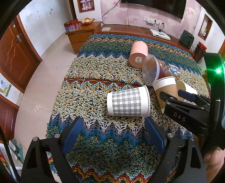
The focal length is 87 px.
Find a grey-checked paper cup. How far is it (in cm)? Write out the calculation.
Pixel: (127, 103)
Edge pixels: (106, 103), (149, 100)
Span in pixels = sqrt((149 - 106)^2 + (103 - 100)^2) = 43 px
True span ≈ 8.4 cm
Depth = focal length * true span / span in pixels = 87 * 8.4 / 43 = 17.0 cm
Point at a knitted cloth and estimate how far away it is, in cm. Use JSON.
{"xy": [98, 73], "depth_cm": 27.5}
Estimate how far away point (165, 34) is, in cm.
96.8
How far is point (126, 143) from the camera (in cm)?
18.1
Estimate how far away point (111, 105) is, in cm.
16.9
